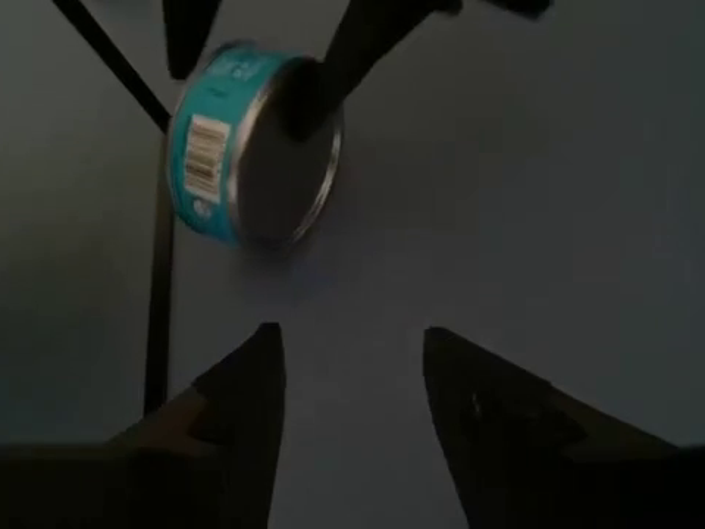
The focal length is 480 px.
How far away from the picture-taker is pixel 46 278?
0.26 m

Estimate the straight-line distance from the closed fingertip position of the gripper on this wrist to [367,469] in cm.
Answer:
9.6

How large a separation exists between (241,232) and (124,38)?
25.4cm

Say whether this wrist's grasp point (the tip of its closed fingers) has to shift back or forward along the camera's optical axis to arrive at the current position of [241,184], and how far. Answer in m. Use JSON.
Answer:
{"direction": "forward", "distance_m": 0.062}

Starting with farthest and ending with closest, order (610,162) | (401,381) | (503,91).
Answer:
(503,91)
(610,162)
(401,381)

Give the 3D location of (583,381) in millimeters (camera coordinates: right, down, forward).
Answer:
(86, 44, 184)

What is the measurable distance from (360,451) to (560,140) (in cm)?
16.8

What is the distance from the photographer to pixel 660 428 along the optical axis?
173 millimetres

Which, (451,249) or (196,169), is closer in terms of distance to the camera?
(196,169)

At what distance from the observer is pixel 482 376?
81 millimetres

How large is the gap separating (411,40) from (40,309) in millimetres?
260

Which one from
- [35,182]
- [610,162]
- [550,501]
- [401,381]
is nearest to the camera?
[550,501]

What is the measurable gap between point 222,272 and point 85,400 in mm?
90

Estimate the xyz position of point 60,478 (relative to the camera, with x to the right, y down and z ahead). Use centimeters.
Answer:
(-2.2, 1.6, 3.4)

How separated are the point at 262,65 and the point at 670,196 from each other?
6.91 inches

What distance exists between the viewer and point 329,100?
0.599 feet

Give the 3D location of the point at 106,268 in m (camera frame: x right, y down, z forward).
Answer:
(-0.136, 0.002, 0.252)

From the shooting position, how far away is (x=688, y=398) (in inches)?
6.90

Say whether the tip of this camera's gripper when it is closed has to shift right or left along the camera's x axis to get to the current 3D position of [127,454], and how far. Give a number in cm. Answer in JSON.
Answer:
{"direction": "left", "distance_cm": 1.9}

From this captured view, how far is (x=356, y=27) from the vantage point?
0.540 ft

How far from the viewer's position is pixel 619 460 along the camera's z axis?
0.169 feet

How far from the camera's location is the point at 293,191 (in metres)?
0.21

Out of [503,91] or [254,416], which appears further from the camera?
[503,91]

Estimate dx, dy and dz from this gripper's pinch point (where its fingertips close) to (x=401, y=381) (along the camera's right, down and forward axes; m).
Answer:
(0.018, 0.028, 0.087)

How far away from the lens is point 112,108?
309 millimetres

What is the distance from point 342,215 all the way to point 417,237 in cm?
3.9

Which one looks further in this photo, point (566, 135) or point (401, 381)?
point (566, 135)
